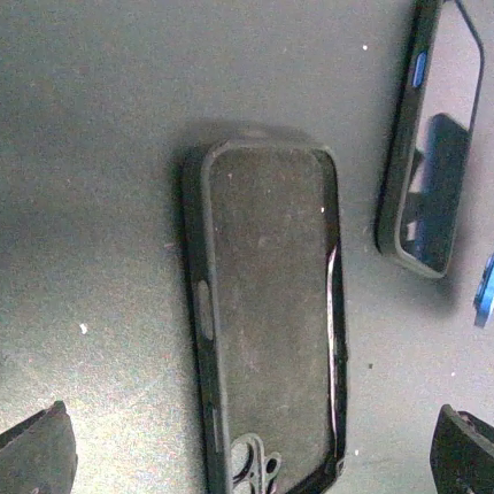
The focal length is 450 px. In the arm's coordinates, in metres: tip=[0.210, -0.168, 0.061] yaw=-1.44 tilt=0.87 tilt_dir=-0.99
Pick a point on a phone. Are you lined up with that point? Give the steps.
Phone: pixel (429, 152)
Spot straight below the gripper: (120, 377)
Error right in the picture ≈ 0.176 m
Error up in the picture ≈ 0.085 m
Picture right, in the arm's axes = (cos(yaw), sin(yaw)) = (cos(-1.44), sin(-1.44)) = (0.130, -0.991)
Picture up, in the arm's axes = (-sin(yaw), cos(yaw)) = (0.991, 0.130)
Move = error right · picture right + error up · picture up = 0.176 · (0.130, -0.991) + 0.085 · (0.991, 0.130) = (0.107, -0.163) m
Target = tip + move = (0.210, -0.168) + (0.107, -0.163) = (0.317, -0.331) m
Length of the move = √(0.107² + (-0.163)²) = 0.195 m
Lined up (within 0.02 m)? 0.195 ≥ 0.02, so no
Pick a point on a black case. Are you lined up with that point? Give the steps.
Black case: pixel (268, 404)
Spot straight below the gripper: (120, 377)
Error right in the picture ≈ 0.065 m
Error up in the picture ≈ -0.027 m
Picture right, in the arm's axes = (cos(yaw), sin(yaw)) = (cos(-1.44), sin(-1.44)) = (0.130, -0.991)
Picture up, in the arm's axes = (-sin(yaw), cos(yaw)) = (0.991, 0.130)
Move = error right · picture right + error up · picture up = 0.065 · (0.130, -0.991) + (-0.027) · (0.991, 0.130) = (-0.018, -0.068) m
Target = tip + move = (0.210, -0.168) + (-0.018, -0.068) = (0.192, -0.236) m
Length of the move = √((-0.018)² + (-0.068)²) = 0.070 m
Lined up (within 0.02 m)? 0.070 ≥ 0.02, so no
